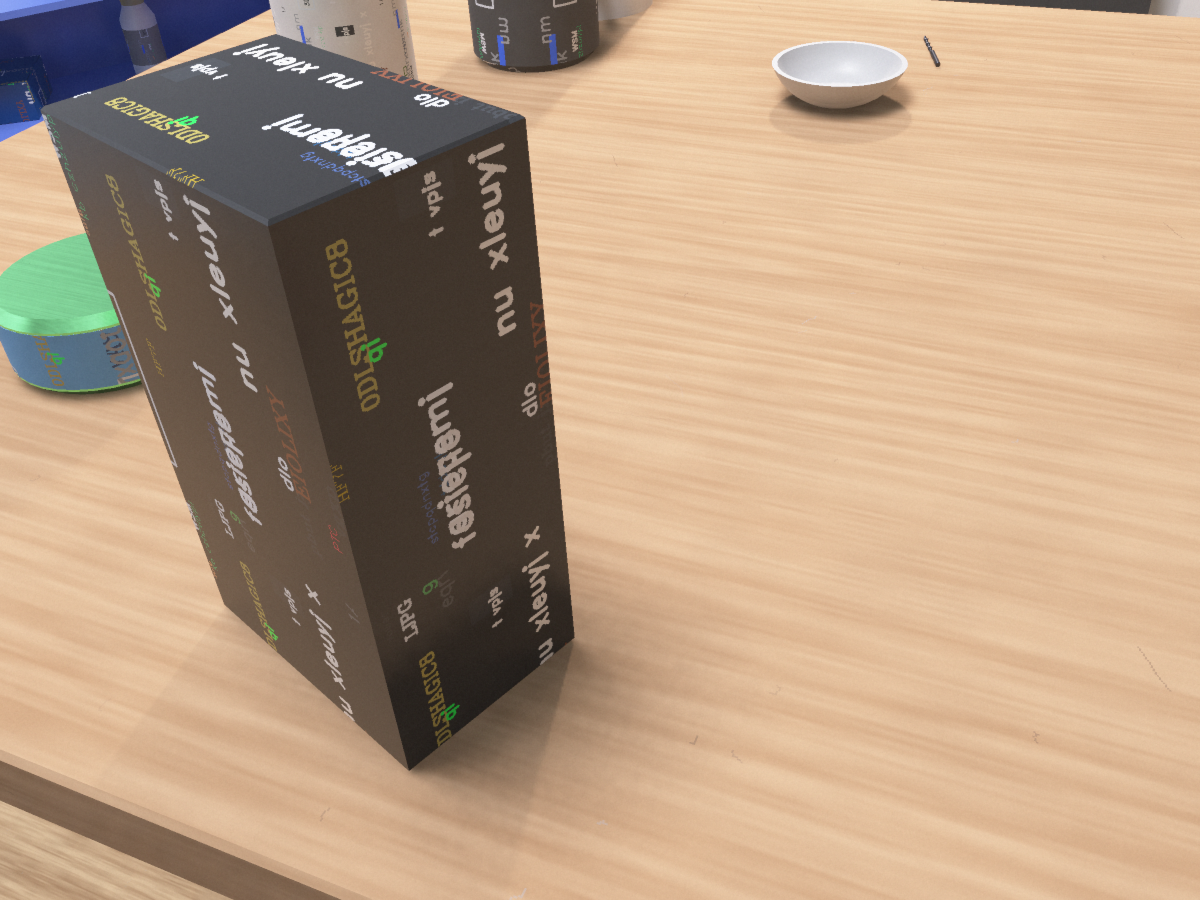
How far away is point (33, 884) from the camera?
1.201 metres

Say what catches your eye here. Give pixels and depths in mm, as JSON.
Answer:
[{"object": "bowl", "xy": [839, 71], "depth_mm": 667}]

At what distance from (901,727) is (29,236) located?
0.490 meters

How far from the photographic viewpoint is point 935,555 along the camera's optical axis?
34.5cm

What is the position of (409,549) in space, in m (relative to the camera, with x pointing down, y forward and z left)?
(0.023, 0.255, 0.044)

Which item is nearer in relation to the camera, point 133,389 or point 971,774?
point 971,774

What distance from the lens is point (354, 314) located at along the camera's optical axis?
0.707 ft

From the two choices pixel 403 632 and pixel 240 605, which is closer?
pixel 403 632

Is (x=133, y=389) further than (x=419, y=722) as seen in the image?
Yes

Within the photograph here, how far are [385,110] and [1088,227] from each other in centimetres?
38.9

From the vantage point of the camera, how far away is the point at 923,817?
273mm

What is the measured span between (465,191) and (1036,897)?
205 mm

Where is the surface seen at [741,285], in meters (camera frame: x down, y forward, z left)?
(-0.072, 0.484, -0.062)

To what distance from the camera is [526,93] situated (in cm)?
68.3

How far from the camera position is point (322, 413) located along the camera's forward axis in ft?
0.721

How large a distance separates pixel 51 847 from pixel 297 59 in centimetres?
123.9

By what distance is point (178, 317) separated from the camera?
24.8cm

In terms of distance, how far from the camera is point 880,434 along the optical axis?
15.56 inches
